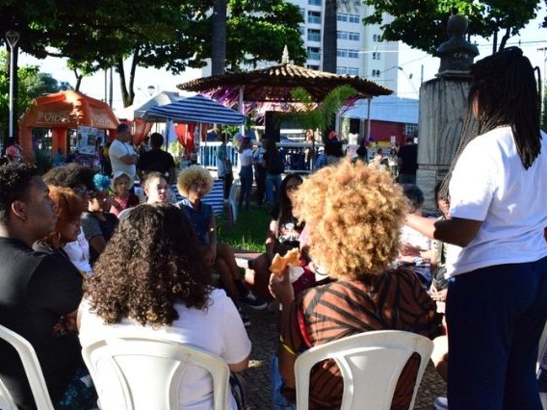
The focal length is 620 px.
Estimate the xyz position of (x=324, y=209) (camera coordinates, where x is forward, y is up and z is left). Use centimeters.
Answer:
(213, -1, -17)

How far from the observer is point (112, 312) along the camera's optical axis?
2.01 meters

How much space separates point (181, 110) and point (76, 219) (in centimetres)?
853

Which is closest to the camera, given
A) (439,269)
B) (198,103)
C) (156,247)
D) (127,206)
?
(156,247)

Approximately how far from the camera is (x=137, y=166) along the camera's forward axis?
10.2 m

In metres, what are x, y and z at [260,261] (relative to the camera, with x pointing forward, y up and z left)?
(4.64, -0.42, 0.10)

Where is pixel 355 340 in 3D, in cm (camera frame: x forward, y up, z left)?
(194, -42, -26)

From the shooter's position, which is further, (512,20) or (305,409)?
(512,20)

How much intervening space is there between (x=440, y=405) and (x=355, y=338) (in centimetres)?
193

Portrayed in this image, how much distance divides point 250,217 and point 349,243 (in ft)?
33.5

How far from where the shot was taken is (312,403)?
2140mm

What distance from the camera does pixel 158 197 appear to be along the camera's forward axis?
498 cm

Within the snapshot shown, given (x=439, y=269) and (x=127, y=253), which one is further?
(x=439, y=269)

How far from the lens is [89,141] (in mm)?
19403

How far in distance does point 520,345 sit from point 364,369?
0.70 meters

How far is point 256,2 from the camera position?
75.8 feet

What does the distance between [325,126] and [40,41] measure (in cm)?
738

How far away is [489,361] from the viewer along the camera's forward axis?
2171 mm

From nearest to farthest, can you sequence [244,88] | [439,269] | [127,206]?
[439,269] < [127,206] < [244,88]

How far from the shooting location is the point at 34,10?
12121 millimetres

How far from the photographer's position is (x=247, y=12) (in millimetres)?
31569

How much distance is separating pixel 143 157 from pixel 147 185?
480cm

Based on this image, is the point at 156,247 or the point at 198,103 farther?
the point at 198,103
